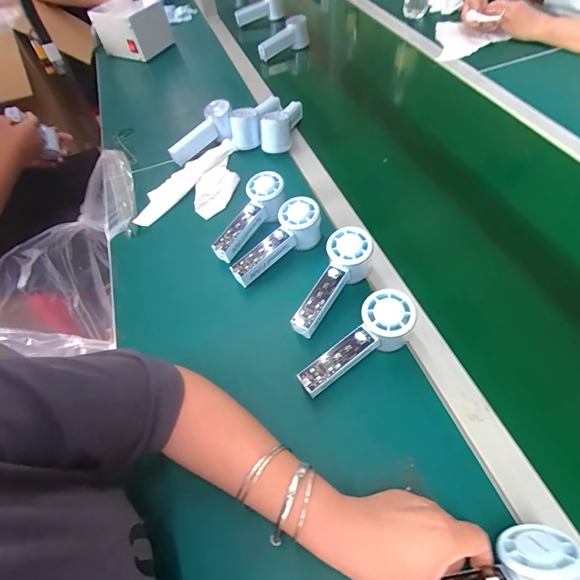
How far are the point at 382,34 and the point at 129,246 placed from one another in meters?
1.349

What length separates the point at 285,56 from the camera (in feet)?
2.990

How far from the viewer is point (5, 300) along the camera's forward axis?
2.547 feet

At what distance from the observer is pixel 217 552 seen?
320 mm

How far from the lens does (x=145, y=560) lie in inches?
9.40

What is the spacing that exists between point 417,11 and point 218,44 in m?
0.571

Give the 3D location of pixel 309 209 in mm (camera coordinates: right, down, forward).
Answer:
(28, -112, 476)

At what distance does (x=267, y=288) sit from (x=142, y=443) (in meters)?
0.265

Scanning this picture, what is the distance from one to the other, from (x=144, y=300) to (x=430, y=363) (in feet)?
1.298

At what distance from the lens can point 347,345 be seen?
385 mm

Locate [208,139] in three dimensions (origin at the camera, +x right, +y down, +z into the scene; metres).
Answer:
(-0.159, -0.292, 0.664)

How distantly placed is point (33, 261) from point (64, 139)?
0.317 m

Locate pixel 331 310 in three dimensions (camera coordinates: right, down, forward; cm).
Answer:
(5.4, 2.7, 45.1)

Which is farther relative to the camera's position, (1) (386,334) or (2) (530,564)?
(1) (386,334)

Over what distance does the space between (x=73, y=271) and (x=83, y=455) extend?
27.02 inches

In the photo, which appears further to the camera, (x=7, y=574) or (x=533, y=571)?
(x=533, y=571)

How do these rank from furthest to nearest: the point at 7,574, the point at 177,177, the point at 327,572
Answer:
the point at 177,177 > the point at 327,572 > the point at 7,574

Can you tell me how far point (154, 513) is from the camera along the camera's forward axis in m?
0.331

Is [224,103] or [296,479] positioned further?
[224,103]

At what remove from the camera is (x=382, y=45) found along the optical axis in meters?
1.400

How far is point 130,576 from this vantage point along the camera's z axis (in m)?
0.222

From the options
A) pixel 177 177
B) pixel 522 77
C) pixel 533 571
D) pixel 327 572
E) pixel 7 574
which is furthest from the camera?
pixel 522 77

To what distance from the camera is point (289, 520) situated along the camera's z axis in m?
0.275
